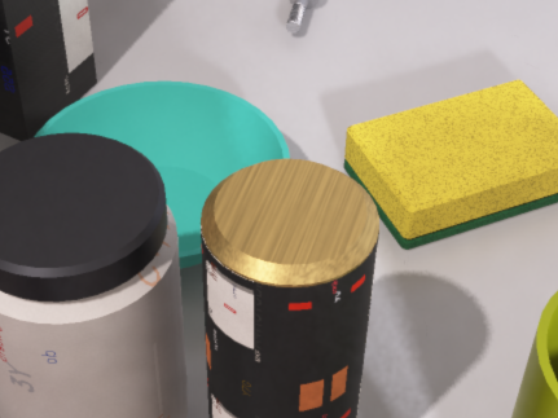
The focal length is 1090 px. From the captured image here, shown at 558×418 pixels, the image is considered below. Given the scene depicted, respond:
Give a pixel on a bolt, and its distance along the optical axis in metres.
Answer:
[302, 0], 0.618 metres

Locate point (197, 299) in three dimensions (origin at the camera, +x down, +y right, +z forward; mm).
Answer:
(39, -35, 473)

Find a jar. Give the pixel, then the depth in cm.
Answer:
(77,304), 33.4 cm

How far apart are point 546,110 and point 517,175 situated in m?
0.051

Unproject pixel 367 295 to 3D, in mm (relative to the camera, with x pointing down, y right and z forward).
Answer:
(26, 27, 330)

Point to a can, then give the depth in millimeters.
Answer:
(285, 330), 319 millimeters

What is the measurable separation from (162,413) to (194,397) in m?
0.045

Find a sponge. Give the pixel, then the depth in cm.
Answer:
(465,162), 50.1 cm

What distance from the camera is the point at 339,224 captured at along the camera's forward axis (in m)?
0.317

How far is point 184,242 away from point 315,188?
0.174m

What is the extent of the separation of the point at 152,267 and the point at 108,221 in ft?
0.070

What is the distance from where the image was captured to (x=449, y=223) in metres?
0.495

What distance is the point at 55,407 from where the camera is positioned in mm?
364

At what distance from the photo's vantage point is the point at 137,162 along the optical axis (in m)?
0.358

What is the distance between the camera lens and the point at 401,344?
0.457 metres

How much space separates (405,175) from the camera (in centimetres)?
49.3

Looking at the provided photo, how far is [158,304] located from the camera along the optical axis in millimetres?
354

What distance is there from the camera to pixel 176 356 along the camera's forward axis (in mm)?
385
